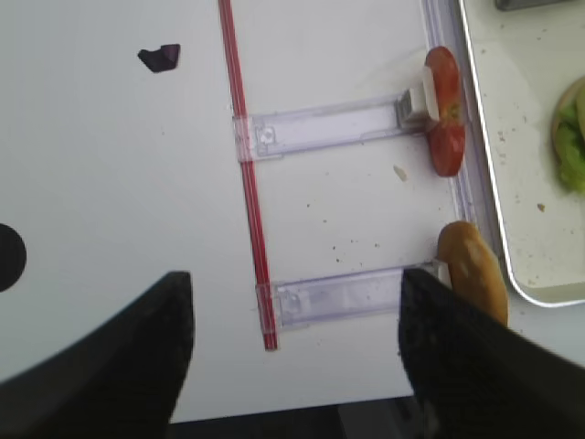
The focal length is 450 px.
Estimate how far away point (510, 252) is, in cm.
35.0
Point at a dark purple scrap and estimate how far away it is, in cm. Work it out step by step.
Pixel: (161, 59)
Opposite edges: (144, 62), (178, 55)
Apparent size = √((178 - 144)² + (62 - 55)²) = 35 px
Physical size ≈ 3.0 cm
Distance from the camera = focal length × physical size / apparent size = 450 × 3.0 / 35 = 38.6 cm
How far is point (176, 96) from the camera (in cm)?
37.7
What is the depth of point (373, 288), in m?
0.36
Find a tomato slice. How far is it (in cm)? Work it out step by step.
Pixel: (445, 137)
Opposite edges: (444, 47), (446, 175)
Apparent size = √((446 - 444)² + (175 - 47)²) = 128 px
Physical size ≈ 8.7 cm
Distance from the camera = focal length × physical size / apparent size = 450 × 8.7 / 128 = 30.6 cm
